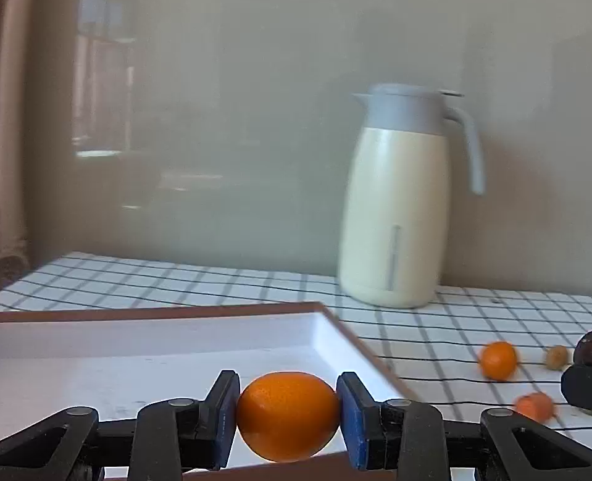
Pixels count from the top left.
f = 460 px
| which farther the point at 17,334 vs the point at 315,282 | the point at 315,282 |
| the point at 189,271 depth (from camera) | 65.8 centimetres |
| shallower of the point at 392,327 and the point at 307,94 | the point at 392,327 |
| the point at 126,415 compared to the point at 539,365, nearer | the point at 126,415 |
